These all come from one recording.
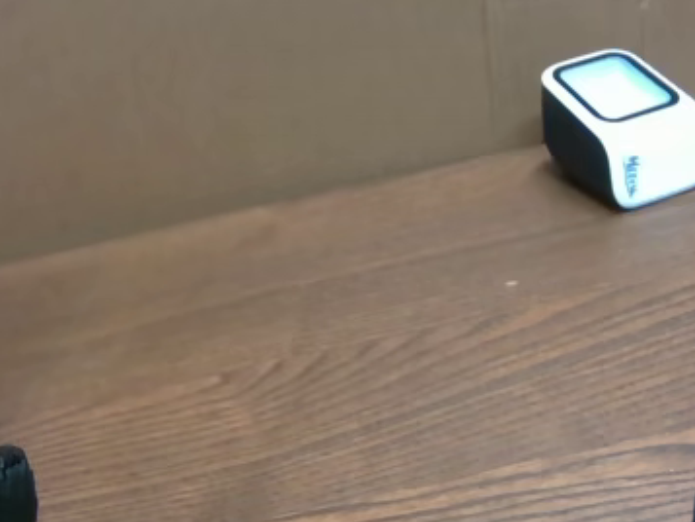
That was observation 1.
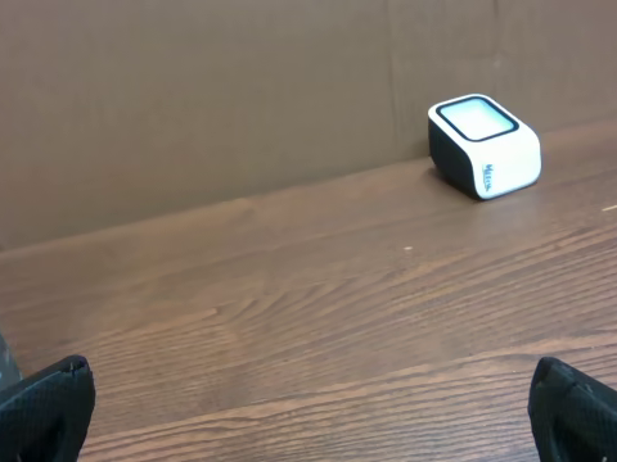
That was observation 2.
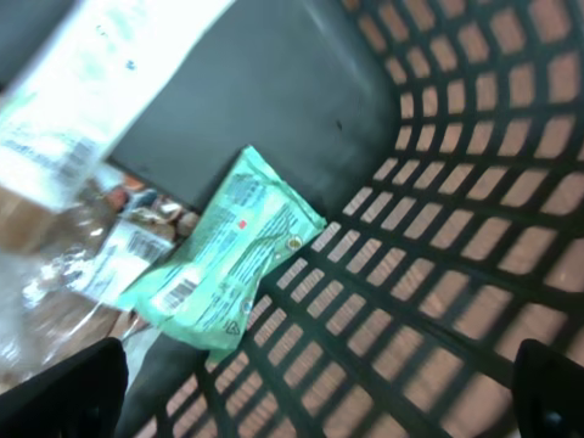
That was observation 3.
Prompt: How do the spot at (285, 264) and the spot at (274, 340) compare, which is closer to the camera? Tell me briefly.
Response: That's the spot at (274, 340).

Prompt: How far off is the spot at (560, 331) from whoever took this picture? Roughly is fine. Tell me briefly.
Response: Depth: 14cm.

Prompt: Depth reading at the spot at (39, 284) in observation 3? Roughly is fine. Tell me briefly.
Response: The depth is 23cm.

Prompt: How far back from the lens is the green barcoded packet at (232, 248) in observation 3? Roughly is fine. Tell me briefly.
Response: I'd estimate 26cm.

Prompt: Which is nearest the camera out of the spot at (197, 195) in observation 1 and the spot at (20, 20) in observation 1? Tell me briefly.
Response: That's the spot at (20, 20) in observation 1.

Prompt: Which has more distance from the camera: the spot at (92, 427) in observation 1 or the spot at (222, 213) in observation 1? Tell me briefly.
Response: The farther one is the spot at (222, 213) in observation 1.

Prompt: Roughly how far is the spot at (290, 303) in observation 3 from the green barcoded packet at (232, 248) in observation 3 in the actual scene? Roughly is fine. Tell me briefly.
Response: 5cm or so.

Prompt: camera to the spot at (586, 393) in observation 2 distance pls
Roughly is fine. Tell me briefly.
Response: I'd say 7cm.

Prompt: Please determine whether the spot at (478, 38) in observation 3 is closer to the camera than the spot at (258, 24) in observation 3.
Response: Yes

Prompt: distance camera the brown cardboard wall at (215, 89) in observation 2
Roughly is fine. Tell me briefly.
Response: The depth is 55cm.

